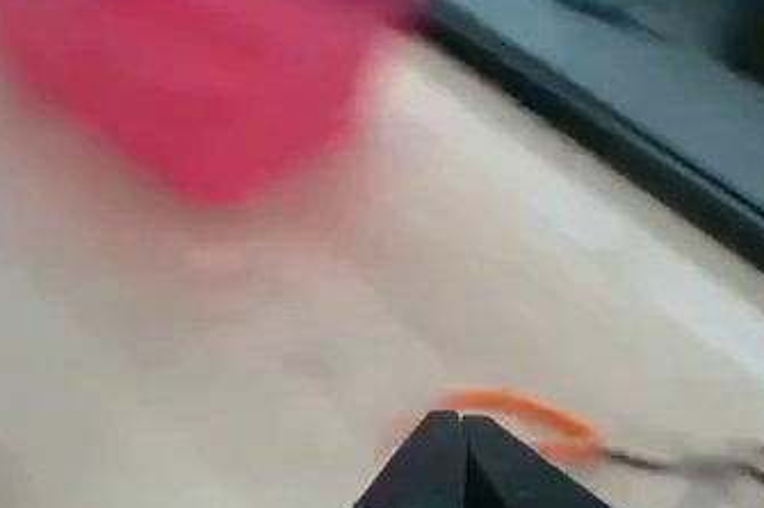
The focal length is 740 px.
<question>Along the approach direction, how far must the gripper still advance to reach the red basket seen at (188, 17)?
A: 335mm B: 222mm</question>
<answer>A</answer>
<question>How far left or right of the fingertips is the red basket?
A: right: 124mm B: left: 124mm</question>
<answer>B</answer>
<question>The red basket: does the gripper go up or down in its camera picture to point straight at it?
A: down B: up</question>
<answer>B</answer>
